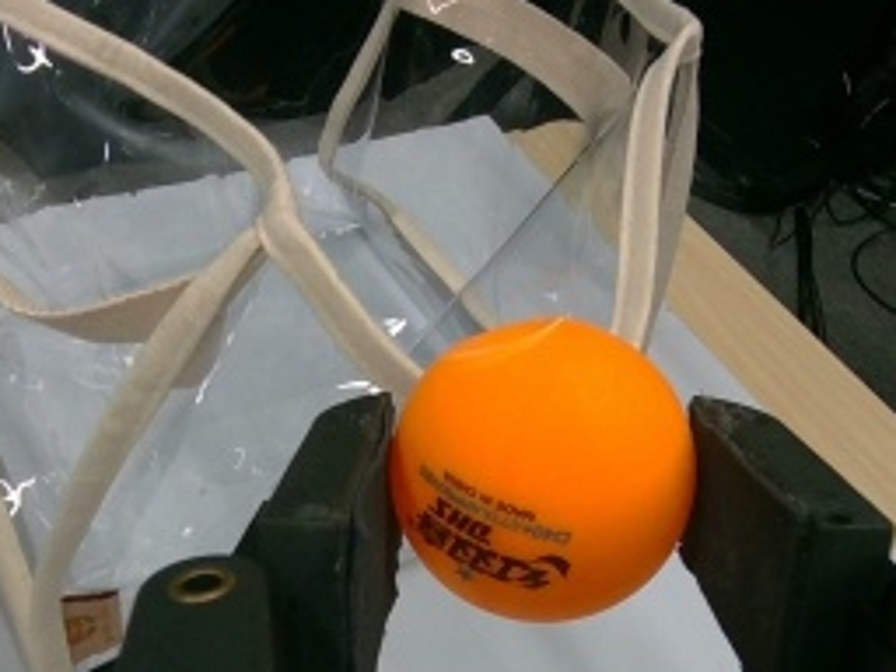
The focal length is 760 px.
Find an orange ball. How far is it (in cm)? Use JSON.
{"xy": [544, 456], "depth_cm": 7.4}
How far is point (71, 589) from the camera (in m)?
0.246
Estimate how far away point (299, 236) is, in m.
0.160
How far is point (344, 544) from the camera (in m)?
0.069
